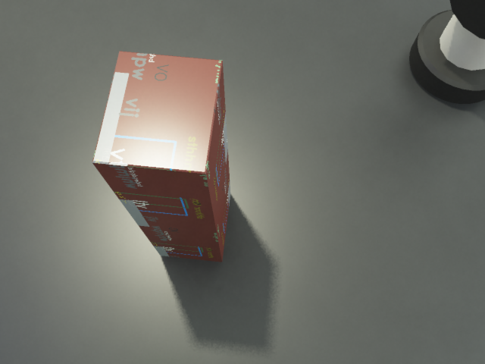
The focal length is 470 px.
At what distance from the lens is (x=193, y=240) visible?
1.243 ft

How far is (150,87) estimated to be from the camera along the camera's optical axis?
261mm

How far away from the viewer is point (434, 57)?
0.496 m

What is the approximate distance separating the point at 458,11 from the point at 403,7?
0.481 feet

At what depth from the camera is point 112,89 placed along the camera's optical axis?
260 millimetres

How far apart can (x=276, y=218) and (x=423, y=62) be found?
0.231m

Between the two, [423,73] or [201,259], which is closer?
[201,259]

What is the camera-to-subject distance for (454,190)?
0.478 metres

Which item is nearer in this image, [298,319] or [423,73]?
[298,319]

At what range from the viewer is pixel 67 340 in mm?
424

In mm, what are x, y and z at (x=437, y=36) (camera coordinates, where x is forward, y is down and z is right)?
(506, -158, 212)

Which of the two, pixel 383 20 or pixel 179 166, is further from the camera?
pixel 383 20

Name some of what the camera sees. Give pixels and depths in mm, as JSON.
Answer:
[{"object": "box", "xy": [169, 151], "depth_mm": 246}]

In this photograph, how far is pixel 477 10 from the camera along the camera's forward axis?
41.4 cm

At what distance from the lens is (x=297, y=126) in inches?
19.88

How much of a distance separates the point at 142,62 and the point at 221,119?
0.061 m

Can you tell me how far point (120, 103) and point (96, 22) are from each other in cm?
34.9

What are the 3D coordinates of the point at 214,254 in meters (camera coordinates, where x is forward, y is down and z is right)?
(0.421, 0.065, -0.025)
